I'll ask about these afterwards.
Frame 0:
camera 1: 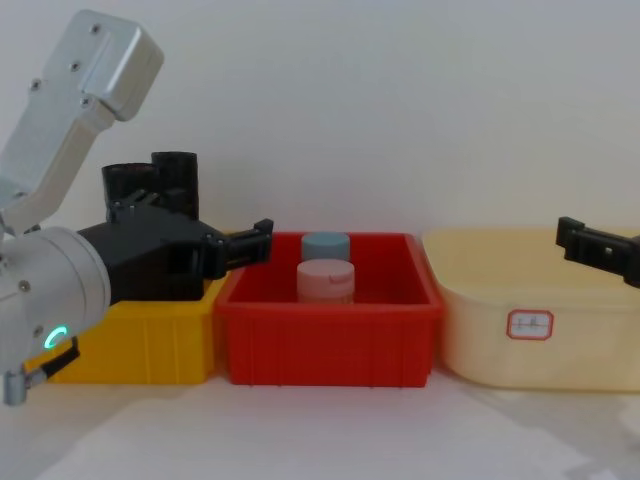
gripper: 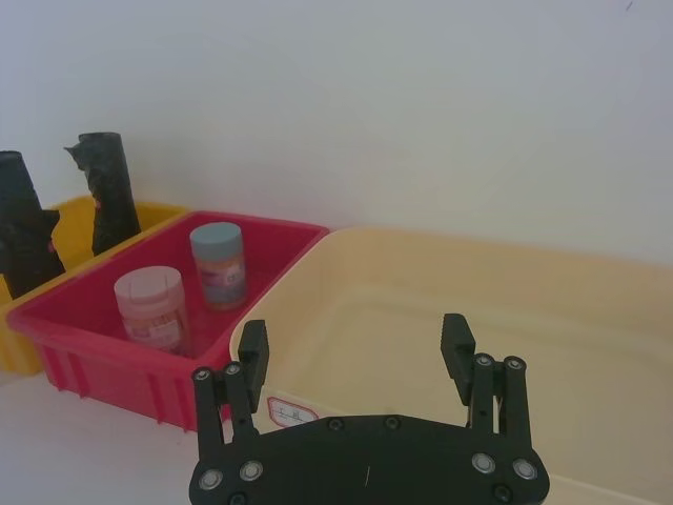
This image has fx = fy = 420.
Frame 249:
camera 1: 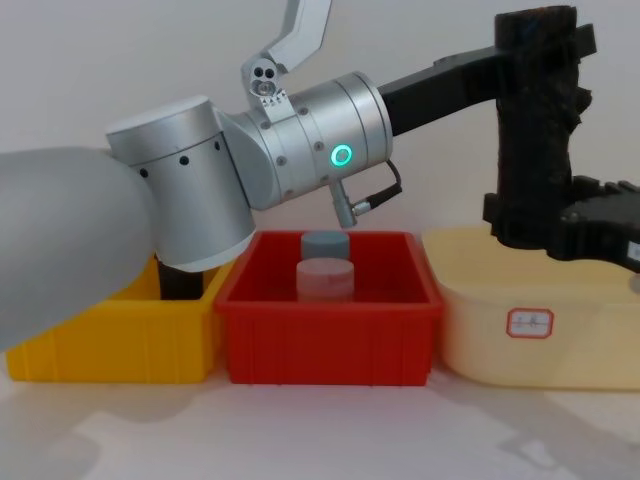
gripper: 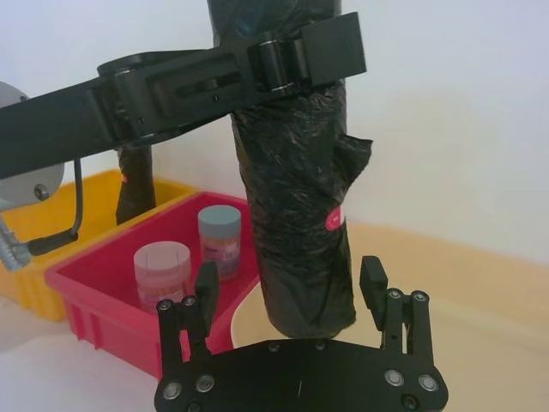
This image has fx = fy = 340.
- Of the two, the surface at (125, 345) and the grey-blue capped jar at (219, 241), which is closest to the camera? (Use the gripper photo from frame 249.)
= surface at (125, 345)
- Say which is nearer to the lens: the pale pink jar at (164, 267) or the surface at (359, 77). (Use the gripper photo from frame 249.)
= pale pink jar at (164, 267)
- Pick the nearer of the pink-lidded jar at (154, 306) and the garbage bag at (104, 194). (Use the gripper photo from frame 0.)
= pink-lidded jar
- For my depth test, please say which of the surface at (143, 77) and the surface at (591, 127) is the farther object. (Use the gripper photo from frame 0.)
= surface at (143, 77)
